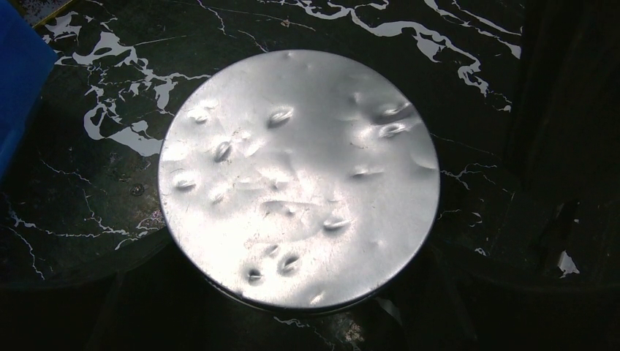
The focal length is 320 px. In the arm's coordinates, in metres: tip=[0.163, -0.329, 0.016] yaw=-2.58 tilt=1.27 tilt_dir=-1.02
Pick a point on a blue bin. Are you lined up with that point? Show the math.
Blue bin: at (26, 55)
Where the gripper would land if lowered straight down: (299, 216)
Error right in the picture ≈ -0.122 m
Error up in the picture ≈ 0.063 m
Picture right, in the arm's axes = (cos(yaw), sin(yaw)) = (cos(-2.58), sin(-2.58)) = (-0.846, -0.533)
Picture up, in the arm's axes = (-sin(yaw), cos(yaw)) = (0.533, -0.846)
Move = error right × picture right + error up × picture up = -0.122 × (-0.846, -0.533) + 0.063 × (0.533, -0.846) = (0.137, 0.012) m
Goal = tip + move = (0.163, -0.329) + (0.137, 0.012) = (0.300, -0.317) m
Distance to move = √(0.137² + 0.012²) = 0.138 m
Lined up (within 0.02 m)? 0.138 ≥ 0.02, so no
